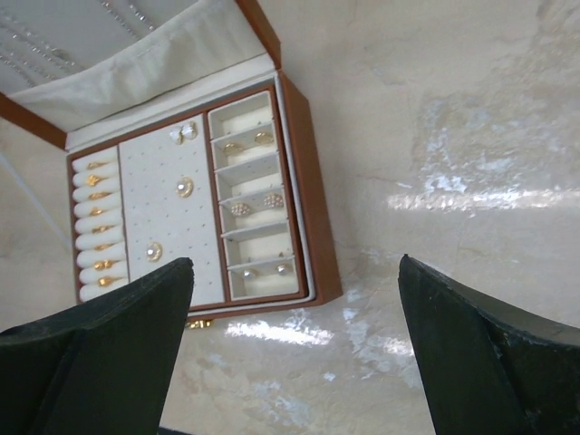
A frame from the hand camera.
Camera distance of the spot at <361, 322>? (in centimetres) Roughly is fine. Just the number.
28
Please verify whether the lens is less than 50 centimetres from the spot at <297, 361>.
yes
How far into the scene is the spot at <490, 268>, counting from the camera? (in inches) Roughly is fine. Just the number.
10
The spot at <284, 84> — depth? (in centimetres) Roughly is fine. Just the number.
26
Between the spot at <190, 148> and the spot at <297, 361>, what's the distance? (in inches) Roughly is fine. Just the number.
8
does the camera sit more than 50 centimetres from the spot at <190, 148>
no
